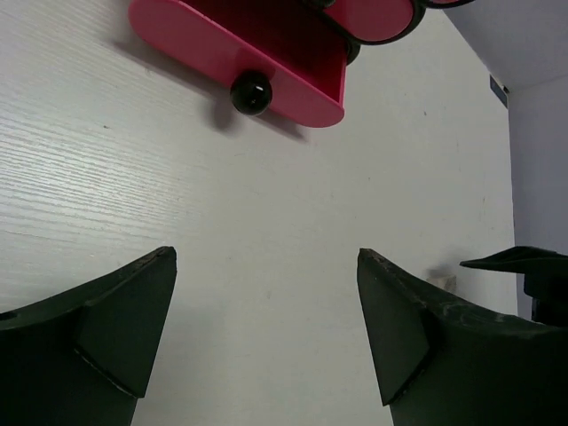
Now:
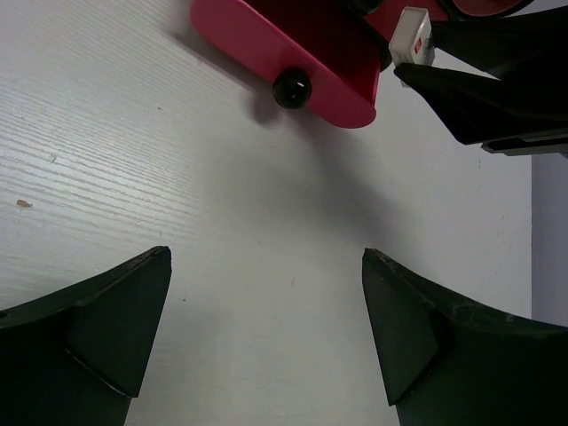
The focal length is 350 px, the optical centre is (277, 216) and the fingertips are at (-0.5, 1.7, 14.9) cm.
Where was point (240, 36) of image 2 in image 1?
[188, 41]
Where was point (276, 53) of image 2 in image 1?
[230, 56]
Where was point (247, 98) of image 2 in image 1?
[204, 105]
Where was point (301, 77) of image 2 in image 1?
[259, 80]
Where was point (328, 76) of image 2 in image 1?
[289, 77]
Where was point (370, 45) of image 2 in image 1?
[333, 38]
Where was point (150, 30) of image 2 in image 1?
[87, 41]
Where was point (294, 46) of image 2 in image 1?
[248, 48]
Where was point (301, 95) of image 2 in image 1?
[261, 99]
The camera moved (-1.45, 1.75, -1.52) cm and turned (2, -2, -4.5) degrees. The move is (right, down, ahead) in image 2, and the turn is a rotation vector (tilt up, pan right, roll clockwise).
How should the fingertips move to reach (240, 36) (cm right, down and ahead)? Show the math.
Same point in image 1: (188, 41)
Lens distortion: small
Corrected for the turn = (188, 41) rotated by (-2, 2, 4.5) degrees = (215, 51)
Parallax in x = 215 - 240 = -25 px
Pixels from centre = 215 - 277 = -62 px
Depth = (focal length · move right - pixels from centre · move ahead) / parallax = (350 · (-1.45) - (-62) · (-1.52)) / (-25) = (-507.5 - 94.24) / (-25) = -601.74 / (-25) = 24.1 cm
Right of the camera = (x - centre x) · depth / focal length = (240 - 277) · 24.1 / 350 = -2.5 cm
Down from the camera = (y - centre y) · depth / focal length = (36 - 216) · 24.1 / 350 = -12.4 cm
From the fingertips = (right, down, depth) - fingertips = (-2.5, -12.4, 24.1) - (-0.5, 1.7, 14.9) = (-2.0, -14.1, 9.2) cm
Between the fingers? no
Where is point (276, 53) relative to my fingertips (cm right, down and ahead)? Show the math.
Same point in image 1: (230, 56)
Lens distortion: small
Corrected for the turn = (230, 56) rotated by (-2, 2, 4.5) degrees = (255, 68)
Parallax in x = 255 - 276 = -21 px
Pixels from centre = 255 - 277 = -22 px
Depth = (focal length · move right - pixels from centre · move ahead) / parallax = (350 · (-1.45) - (-22) · (-1.52)) / (-21) = (-507.5 - 33.44) / (-21) = -540.94 / (-21) = 25.8 cm
Right of the camera = (x - centre x) · depth / focal length = (276 - 277) · 25.8 / 350 = -0.1 cm
Down from the camera = (y - centre y) · depth / focal length = (53 - 216) · 25.8 / 350 = -12.0 cm
From the fingertips = (right, down, depth) - fingertips = (-0.1, -12.0, 25.8) - (-0.5, 1.7, 14.9) = (0.4, -13.7, 10.9) cm
Between the fingers? no
